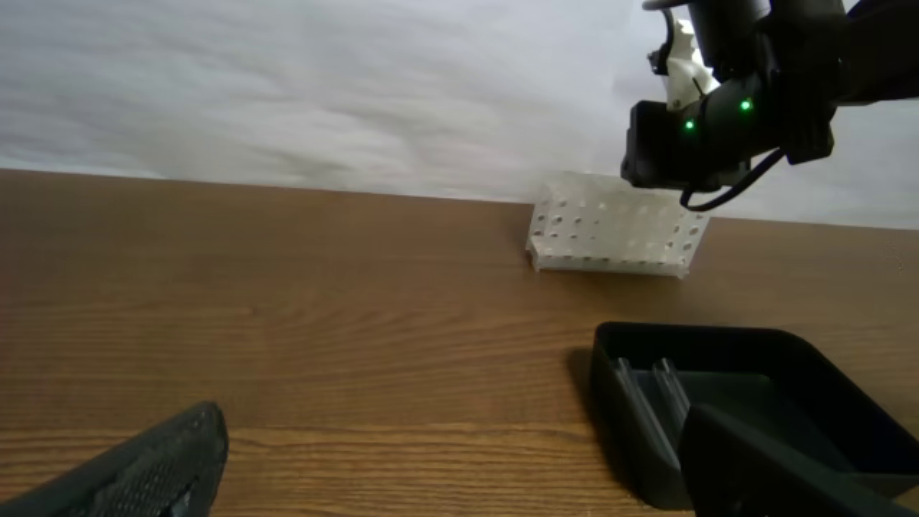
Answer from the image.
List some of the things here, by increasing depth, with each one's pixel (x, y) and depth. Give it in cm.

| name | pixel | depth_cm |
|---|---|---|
| black plastic tray | [776, 382] | 38.0 |
| white perforated rack | [579, 221] | 47.5 |

